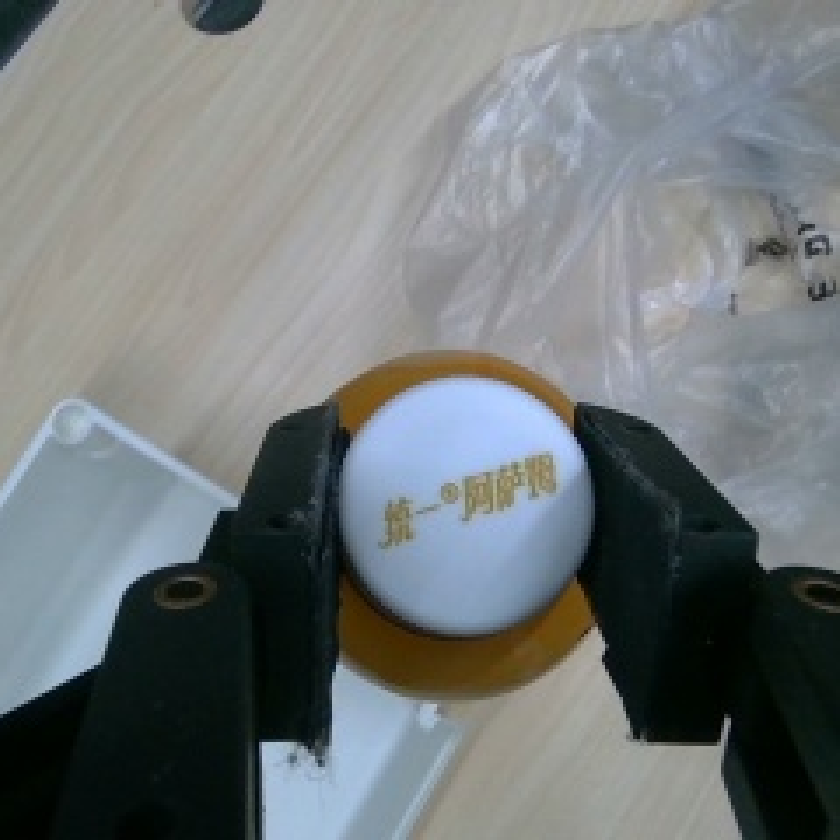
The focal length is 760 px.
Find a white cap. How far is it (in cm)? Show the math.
Position in the image: (467, 484)
Edge pixels: (467, 379), (467, 635)
Apparent span = 635 - 379 = 256 px
Actual span ≈ 3.1 cm
Depth = focal length × actual span / apparent span = 760 × 3.1 / 256 = 9.2 cm
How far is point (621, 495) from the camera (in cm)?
8.7
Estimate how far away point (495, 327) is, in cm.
32.4
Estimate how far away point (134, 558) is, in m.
0.378
